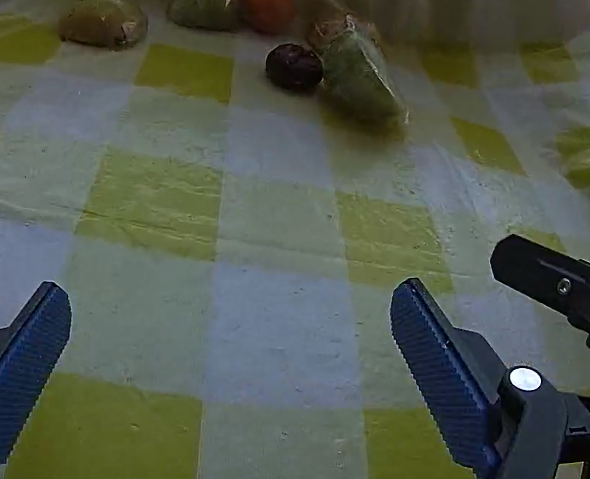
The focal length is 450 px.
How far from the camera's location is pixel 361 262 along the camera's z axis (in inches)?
7.99

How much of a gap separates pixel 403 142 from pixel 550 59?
240mm

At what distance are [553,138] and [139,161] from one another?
13.42 inches

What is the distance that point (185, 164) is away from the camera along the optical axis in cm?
20.7

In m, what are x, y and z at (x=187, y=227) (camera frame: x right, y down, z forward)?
(-0.045, -0.005, 0.184)

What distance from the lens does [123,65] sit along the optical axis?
9.57 inches

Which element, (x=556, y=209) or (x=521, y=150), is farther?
(x=521, y=150)

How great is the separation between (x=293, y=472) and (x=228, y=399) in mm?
33

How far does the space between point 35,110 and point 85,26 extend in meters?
0.082

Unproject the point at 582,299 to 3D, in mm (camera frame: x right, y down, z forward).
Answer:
(91, 22, 121)

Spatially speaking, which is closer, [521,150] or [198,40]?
[198,40]

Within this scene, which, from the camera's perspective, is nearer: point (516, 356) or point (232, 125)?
point (516, 356)

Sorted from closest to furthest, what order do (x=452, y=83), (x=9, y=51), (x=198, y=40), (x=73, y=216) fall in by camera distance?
(x=73, y=216)
(x=9, y=51)
(x=198, y=40)
(x=452, y=83)

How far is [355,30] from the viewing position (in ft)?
0.820

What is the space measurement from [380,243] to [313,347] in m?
0.069

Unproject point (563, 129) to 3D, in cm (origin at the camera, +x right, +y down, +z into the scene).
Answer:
(24.4, -8.6, 34.5)

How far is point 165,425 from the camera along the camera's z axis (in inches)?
5.15

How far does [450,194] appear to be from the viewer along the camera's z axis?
0.854 feet

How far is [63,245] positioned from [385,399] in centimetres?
13.6

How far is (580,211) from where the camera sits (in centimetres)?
30.7

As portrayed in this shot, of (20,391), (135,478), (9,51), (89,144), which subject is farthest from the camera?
(9,51)

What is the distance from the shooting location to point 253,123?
24.4 centimetres

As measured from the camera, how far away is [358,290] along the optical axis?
0.192m
